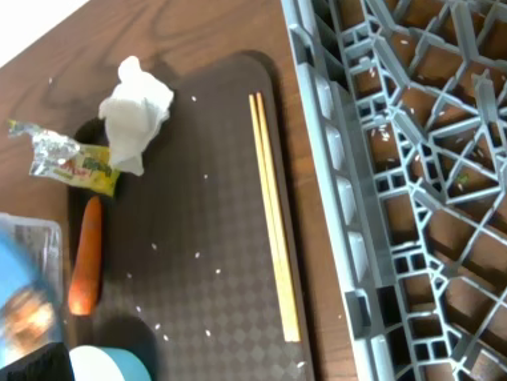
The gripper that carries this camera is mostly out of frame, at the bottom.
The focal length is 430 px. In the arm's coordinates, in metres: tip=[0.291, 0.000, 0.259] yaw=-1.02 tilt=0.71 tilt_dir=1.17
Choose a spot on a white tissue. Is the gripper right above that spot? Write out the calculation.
White tissue: at (136, 107)
Where the gripper would land: (456, 303)
Offset right in the image ~ -0.322 m
Offset up in the image ~ 0.205 m
Image right, in the arm's axes = (cos(yaw), sin(yaw)) = (cos(-1.02), sin(-1.02)) = (0.523, -0.852)
Image up, in the arm's axes = (-sin(yaw), cos(yaw)) = (0.852, 0.523)
Move = offset right * image right + offset up * image up = -0.322 * (0.523, -0.852) + 0.205 * (0.852, 0.523) = (0.006, 0.382) m
Goal = tip + move = (0.291, 0.000) + (0.006, 0.382) = (0.297, 0.382) m
Distance to move = sqrt(0.006**2 + 0.382**2) = 0.382 m
Lined up (within 0.02 m)? 0.382 >= 0.02, so no
